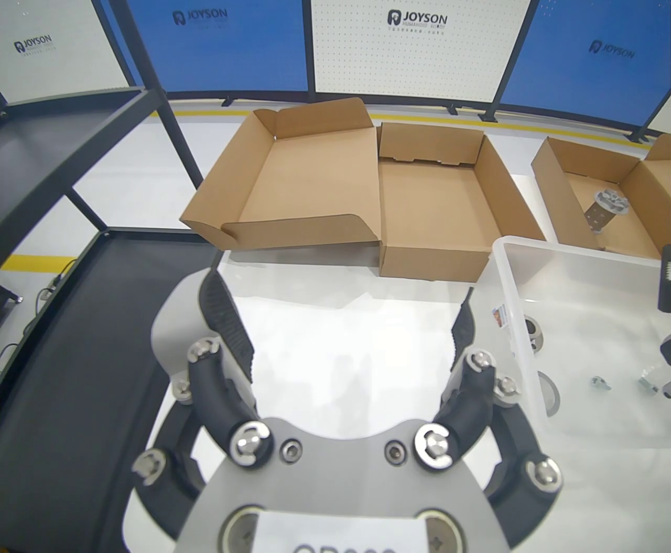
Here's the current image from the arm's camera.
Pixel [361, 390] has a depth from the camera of 10.5 in.
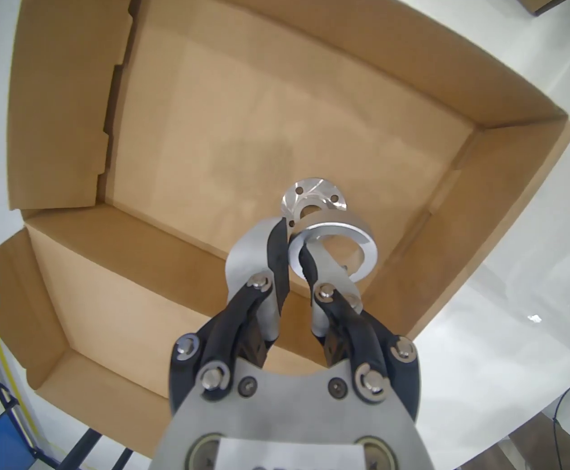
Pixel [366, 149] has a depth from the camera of 6.7 in.
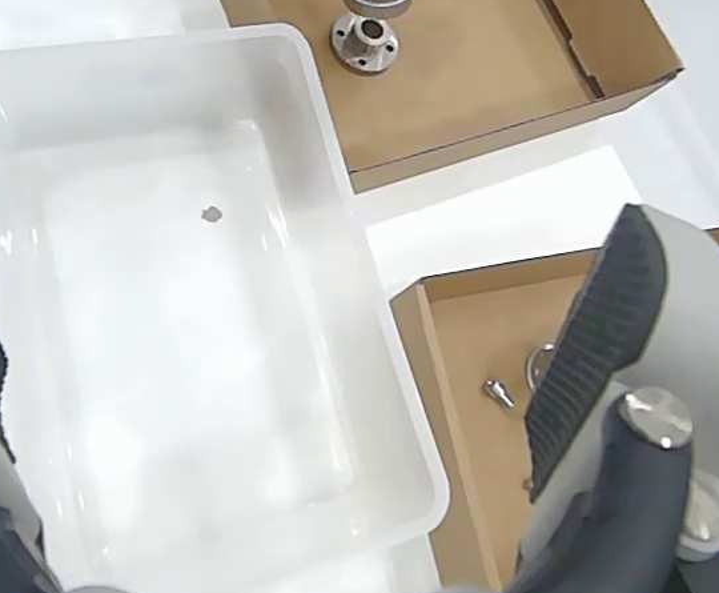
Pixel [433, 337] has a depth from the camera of 15.5 in.
